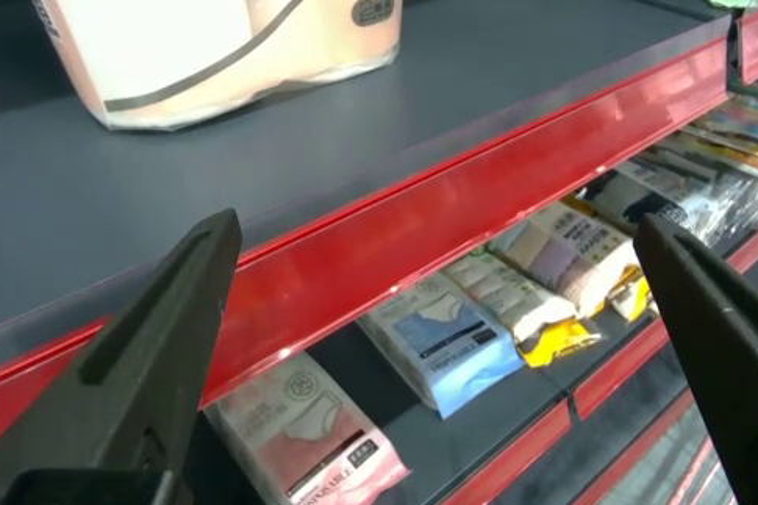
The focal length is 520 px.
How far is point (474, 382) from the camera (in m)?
0.58
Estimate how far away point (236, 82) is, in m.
0.22
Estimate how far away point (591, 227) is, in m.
0.69
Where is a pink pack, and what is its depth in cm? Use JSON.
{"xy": [314, 454], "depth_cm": 50.6}
